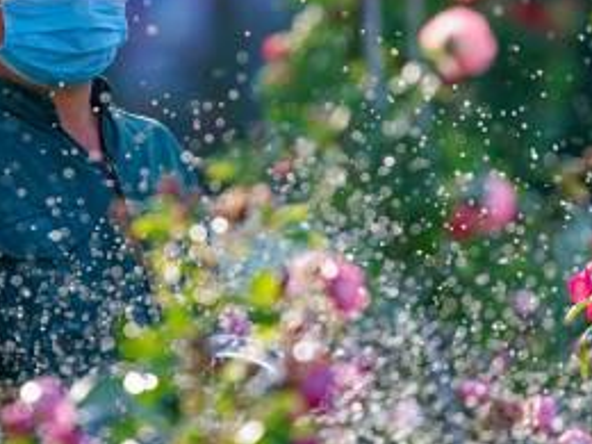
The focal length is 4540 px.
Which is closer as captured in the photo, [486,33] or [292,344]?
[292,344]

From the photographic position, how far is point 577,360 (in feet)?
18.7

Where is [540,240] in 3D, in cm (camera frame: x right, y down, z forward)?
(49, 4, 909)

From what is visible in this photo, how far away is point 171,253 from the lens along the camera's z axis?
16.7 ft

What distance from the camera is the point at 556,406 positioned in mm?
5863

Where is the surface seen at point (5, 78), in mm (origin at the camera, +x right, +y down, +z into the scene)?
(-388, -192, 6070)

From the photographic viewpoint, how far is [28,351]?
5.62 meters

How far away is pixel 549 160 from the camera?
36.2 ft

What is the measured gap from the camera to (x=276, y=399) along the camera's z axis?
146 inches

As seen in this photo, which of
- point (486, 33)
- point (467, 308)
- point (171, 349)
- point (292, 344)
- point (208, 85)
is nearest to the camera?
point (171, 349)

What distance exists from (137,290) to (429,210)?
12.9ft

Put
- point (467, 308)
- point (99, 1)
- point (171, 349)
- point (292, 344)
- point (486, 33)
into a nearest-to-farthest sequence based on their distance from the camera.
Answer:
point (171, 349) < point (292, 344) < point (99, 1) < point (467, 308) < point (486, 33)

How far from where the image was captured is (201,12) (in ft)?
65.2

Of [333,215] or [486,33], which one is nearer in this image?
[333,215]

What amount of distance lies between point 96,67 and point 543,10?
26.2ft

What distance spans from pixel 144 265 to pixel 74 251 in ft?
0.35

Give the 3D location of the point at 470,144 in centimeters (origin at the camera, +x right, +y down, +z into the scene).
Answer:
(40, -18, 1051)

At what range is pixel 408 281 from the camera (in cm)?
844

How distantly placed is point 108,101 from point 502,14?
24.9ft

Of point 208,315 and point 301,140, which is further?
point 301,140

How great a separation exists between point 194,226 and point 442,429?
1.88 feet

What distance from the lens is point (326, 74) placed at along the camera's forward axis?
1196 centimetres

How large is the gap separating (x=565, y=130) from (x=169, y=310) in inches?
381
